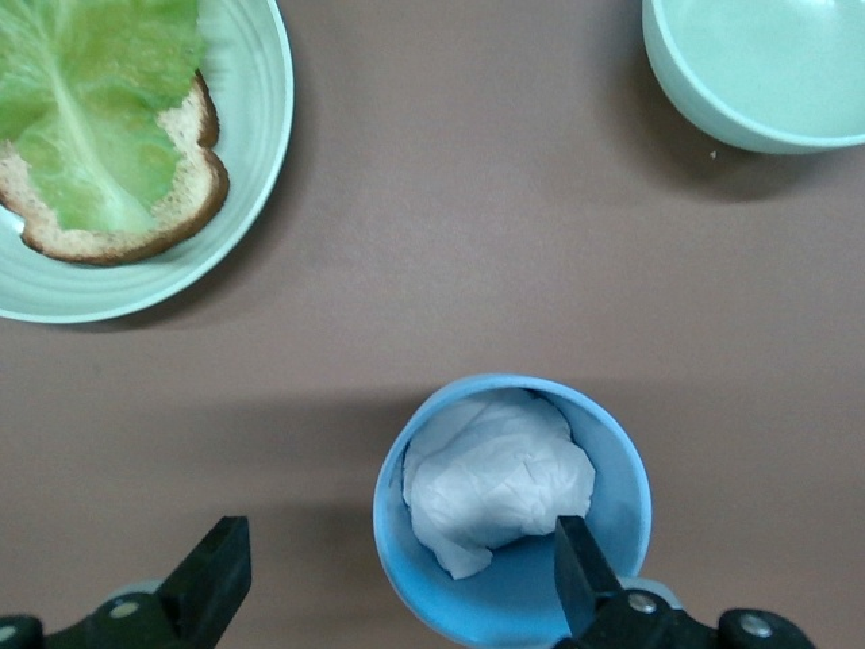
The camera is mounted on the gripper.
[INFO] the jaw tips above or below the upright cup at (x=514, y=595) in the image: Above.
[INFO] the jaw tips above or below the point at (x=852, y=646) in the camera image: Above.
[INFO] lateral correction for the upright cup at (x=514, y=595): Right.
